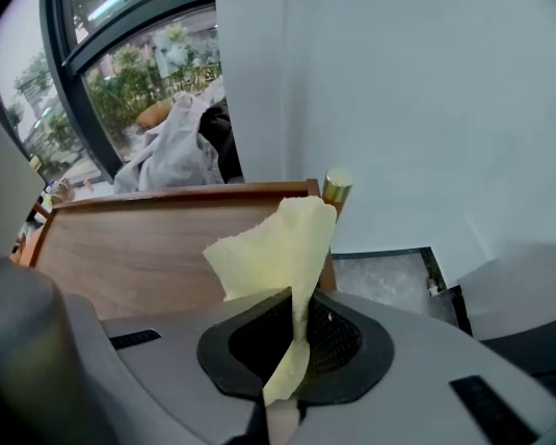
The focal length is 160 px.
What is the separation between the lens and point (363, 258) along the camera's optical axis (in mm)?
820

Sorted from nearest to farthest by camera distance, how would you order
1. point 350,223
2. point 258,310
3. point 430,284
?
point 258,310 < point 350,223 < point 430,284

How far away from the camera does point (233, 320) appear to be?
0.224ft

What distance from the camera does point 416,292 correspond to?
665 millimetres

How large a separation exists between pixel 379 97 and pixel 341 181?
23.9cm

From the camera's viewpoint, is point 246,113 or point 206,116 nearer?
point 246,113

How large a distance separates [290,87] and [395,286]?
1012mm

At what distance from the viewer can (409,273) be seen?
28.62 inches

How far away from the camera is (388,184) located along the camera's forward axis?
368 mm

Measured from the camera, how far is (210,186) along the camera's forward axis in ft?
0.576

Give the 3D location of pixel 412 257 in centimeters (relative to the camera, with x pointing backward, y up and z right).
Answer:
(-77.2, -23.6, 83.5)

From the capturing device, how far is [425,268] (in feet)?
2.348

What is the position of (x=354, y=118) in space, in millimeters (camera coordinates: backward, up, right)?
(-237, 198, 141)

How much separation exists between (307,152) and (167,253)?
0.980 feet

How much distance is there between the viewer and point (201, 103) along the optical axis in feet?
1.081

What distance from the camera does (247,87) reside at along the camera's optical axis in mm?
204

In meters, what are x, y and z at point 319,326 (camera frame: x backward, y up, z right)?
(-0.086, -0.066, 0.024)

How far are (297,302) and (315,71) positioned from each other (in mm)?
303

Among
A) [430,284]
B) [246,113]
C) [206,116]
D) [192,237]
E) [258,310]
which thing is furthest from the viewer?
[430,284]

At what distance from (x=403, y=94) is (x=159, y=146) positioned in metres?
0.526

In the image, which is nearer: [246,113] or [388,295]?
[246,113]

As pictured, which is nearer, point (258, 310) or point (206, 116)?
point (258, 310)

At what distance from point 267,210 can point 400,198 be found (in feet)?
1.545
